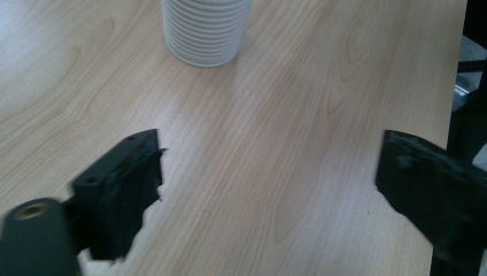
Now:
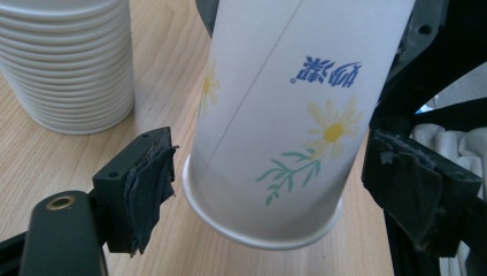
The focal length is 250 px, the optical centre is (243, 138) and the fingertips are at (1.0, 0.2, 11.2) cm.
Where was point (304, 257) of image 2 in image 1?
[351, 206]
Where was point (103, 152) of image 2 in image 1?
[210, 85]
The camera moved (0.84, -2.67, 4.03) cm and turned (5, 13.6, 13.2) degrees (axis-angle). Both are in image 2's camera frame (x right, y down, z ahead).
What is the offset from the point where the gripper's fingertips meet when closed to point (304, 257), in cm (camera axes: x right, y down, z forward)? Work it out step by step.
In image 1: (351, 206)
Lens distortion: small
With the camera's turn undone = (351, 206) rotated by (-5, -13.6, -13.2) degrees = (302, 205)
Disparity in y = 205 - 257 = -52 px
Pixels from centre = 205 - 138 = 67 px
Depth = (focal length * move down - pixels from centre * move ahead) / disparity = (250 * (-2.67) - 67 * 4.03) / (-52) = (-667.5 - 270.01) / (-52) = -937.51 / (-52) = 18.0 cm
Right of the camera = (x - centre x) * depth / focal length = (304 - 243) * 18.0 / 250 = 4.4 cm
Down from the camera = (y - centre y) * depth / focal length = (257 - 138) * 18.0 / 250 = 8.6 cm
From the fingertips = (right, down, depth) - fingertips = (4.4, 8.6, 18.0) - (1.0, 0.2, 11.2) = (3.4, 8.4, 6.8) cm
Would closing now pinch that exact spot? no
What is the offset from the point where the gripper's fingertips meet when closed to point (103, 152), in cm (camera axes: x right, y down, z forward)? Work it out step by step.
In image 1: (210, 85)
Lens distortion: small
With the camera's turn undone = (210, 85) rotated by (-5, -13.6, -13.2) degrees = (138, 121)
Disparity in x = 138 - 103 = 35 px
Pixels from centre = 138 - 243 = -105 px
Depth = (focal length * move right - pixels from centre * move ahead) / disparity = (250 * 0.84 - (-105) * 4.03) / 35 = (210 - (-423.15)) / 35 = 633.15 / 35 = 18.1 cm
Right of the camera = (x - centre x) * depth / focal length = (103 - 243) * 18.1 / 250 = -10.1 cm
Down from the camera = (y - centre y) * depth / focal length = (152 - 138) * 18.1 / 250 = 1.0 cm
From the fingertips = (right, down, depth) - fingertips = (-10.1, 1.0, 18.1) - (1.0, 0.2, 11.2) = (-11.1, 0.8, 6.9) cm
Would closing now pinch that exact spot? no
